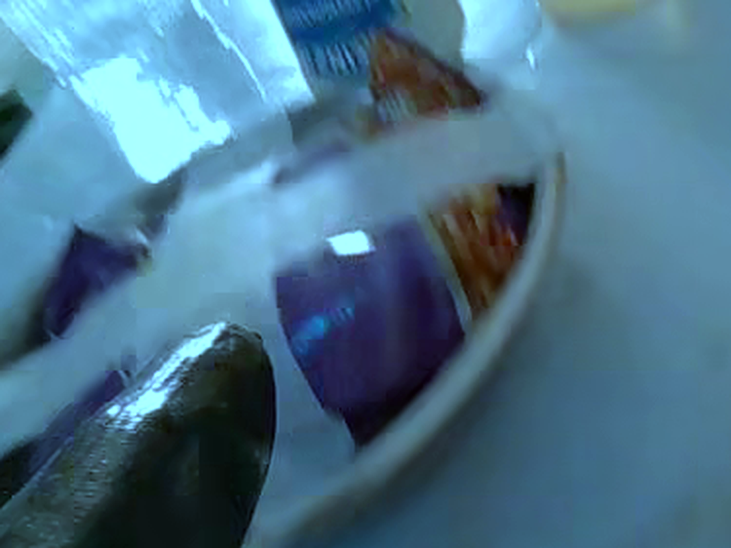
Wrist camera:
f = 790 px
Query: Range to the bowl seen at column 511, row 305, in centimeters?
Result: Depth: 12.4 cm.
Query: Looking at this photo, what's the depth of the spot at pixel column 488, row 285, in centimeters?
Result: Maybe 13.4 cm.
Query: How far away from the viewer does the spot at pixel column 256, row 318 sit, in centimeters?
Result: 13.9 cm.
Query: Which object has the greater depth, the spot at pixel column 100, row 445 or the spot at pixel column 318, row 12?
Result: It's the spot at pixel column 318, row 12.
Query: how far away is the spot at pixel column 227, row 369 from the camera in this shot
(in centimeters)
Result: Close to 9.0 cm.
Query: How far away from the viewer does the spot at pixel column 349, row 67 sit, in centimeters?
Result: I'd estimate 26.5 cm.
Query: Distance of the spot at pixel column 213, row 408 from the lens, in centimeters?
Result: Its depth is about 8.3 cm.
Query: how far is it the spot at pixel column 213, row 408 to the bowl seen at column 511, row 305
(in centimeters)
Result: About 5.7 cm apart.
